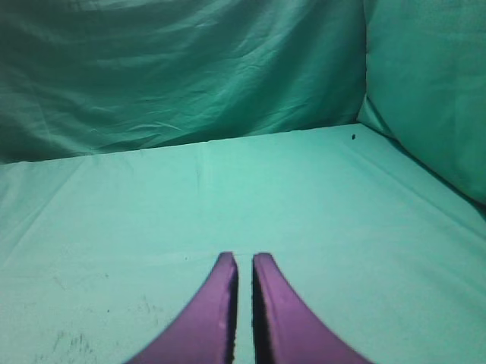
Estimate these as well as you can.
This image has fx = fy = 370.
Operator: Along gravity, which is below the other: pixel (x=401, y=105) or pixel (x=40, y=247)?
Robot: Pixel (x=40, y=247).
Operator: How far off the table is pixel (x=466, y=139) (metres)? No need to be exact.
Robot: 0.07 m.
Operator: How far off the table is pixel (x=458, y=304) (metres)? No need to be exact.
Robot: 0.00 m.
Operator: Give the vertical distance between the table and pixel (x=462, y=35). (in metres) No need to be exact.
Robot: 0.19 m.
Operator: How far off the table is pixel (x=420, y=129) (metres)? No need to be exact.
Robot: 0.05 m.
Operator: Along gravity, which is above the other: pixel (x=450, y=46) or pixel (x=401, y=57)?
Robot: Pixel (x=450, y=46).
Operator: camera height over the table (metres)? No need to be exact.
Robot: 0.27 m.
